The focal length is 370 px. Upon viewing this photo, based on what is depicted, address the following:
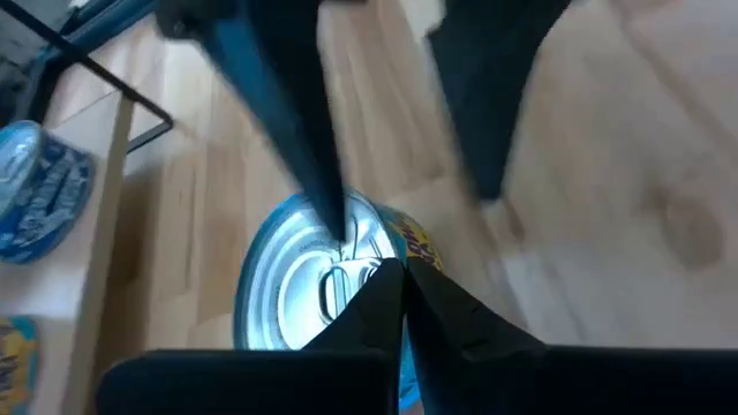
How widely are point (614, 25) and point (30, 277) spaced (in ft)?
1.145

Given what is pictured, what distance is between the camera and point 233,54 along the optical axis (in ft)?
0.324

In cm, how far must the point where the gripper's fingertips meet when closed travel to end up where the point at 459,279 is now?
6.0

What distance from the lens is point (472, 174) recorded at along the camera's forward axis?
0.461 ft

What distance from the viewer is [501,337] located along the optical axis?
0.062 meters

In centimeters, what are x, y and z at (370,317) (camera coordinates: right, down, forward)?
(0.0, 2.0, 6.9)

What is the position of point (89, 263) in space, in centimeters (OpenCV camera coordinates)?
(-15.6, 2.9, 20.5)

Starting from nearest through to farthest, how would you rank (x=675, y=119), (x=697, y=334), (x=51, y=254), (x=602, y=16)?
(x=697, y=334) → (x=675, y=119) → (x=602, y=16) → (x=51, y=254)

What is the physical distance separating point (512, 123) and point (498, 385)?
102 mm

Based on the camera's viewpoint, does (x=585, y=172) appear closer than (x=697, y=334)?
No

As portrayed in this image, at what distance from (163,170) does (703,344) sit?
12.84 inches

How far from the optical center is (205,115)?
0.293 meters

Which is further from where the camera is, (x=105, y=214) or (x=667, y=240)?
(x=105, y=214)

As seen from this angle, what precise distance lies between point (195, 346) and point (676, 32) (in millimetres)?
284

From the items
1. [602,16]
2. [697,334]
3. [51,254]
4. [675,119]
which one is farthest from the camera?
[51,254]

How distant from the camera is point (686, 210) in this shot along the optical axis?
13.7 cm

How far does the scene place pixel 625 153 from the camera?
15.3 centimetres

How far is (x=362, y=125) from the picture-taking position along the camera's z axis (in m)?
0.221

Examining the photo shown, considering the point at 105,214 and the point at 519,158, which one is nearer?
the point at 519,158

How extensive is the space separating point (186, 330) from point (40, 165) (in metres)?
0.126

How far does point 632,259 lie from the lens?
138 millimetres

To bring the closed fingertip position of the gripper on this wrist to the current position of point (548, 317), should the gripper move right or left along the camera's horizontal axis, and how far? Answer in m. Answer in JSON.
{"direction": "right", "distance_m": 0.058}

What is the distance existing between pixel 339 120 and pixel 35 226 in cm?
18.4

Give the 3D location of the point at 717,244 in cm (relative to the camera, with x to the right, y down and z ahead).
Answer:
(12.1, 1.2, 12.9)

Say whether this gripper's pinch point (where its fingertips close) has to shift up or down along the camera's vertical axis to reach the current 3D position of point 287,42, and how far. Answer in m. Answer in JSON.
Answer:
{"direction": "up", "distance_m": 0.058}

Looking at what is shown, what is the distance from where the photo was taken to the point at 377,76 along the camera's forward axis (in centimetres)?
23.2

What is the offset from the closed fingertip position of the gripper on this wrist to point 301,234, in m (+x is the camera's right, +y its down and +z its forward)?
(-0.035, -0.011, 0.025)
